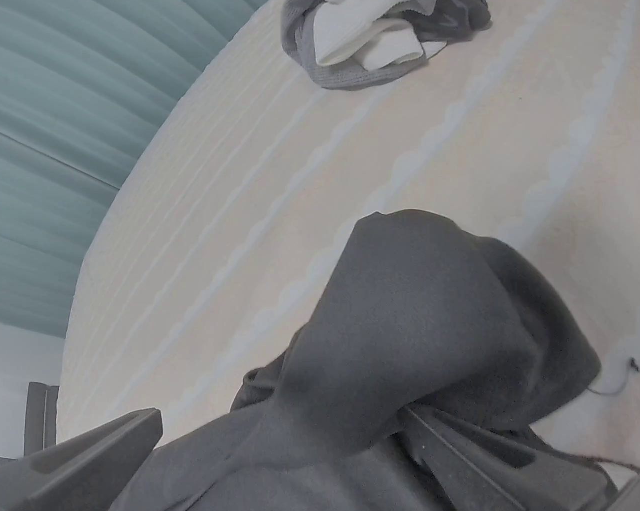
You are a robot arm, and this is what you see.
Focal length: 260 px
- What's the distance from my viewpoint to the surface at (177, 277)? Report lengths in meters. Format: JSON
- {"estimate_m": 0.284}
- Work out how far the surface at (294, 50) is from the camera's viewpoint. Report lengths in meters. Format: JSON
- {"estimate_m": 0.273}
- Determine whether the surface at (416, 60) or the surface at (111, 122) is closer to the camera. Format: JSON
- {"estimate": "surface at (416, 60)"}
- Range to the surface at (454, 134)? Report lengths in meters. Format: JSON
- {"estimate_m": 0.158}
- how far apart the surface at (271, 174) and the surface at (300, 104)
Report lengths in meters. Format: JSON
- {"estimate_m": 0.097}
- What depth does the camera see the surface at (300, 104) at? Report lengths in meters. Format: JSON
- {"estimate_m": 0.274}
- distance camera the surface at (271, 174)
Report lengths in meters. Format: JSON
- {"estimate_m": 0.250}
